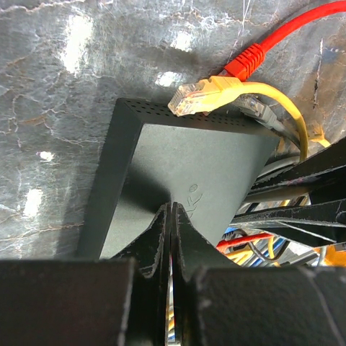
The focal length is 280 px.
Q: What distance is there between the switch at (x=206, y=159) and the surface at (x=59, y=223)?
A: 8.7 centimeters.
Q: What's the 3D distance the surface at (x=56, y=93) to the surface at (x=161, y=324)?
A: 9.1 centimeters.
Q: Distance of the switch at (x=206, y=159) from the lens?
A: 14.5 centimeters.
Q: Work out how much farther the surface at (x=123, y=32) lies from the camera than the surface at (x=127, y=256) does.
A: 2.8 centimeters.
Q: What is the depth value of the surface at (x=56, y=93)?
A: 11.0 centimeters.
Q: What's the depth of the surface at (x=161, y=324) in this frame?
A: 6.3 centimeters.
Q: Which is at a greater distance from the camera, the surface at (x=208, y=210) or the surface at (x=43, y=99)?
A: The surface at (x=208, y=210).
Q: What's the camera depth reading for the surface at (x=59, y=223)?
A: 15.4 centimeters.
